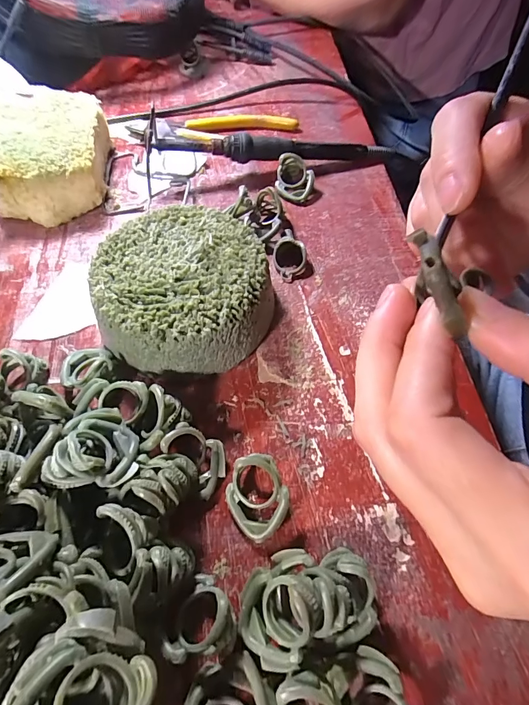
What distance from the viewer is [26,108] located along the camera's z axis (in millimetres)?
287

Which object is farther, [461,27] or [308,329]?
[461,27]

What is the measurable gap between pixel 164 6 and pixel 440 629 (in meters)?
0.502

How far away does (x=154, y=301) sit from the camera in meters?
0.199

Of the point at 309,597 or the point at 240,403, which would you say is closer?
the point at 309,597

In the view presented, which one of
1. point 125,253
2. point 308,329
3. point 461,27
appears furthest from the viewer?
point 461,27

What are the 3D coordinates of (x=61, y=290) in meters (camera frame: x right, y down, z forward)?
(-0.139, -0.043, 0.254)

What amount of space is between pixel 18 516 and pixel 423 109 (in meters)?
0.760

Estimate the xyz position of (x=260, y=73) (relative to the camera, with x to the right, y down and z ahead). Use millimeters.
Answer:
(-5, -310, 406)

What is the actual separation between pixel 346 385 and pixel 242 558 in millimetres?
105

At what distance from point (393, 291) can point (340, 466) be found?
0.362ft

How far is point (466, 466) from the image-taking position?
89 mm

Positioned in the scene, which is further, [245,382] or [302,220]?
[302,220]

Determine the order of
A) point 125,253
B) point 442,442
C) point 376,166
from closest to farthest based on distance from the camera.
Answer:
point 442,442
point 125,253
point 376,166

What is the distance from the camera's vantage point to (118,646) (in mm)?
131

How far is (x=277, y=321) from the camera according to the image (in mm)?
247

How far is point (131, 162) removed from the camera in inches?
12.62

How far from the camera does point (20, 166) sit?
0.255 metres

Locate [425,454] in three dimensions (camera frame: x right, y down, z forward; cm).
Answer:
(3.8, 2.4, 9.3)

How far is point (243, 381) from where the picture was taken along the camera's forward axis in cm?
22.5

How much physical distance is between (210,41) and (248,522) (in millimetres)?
486

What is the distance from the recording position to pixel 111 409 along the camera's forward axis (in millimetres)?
194

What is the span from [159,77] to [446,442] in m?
0.466
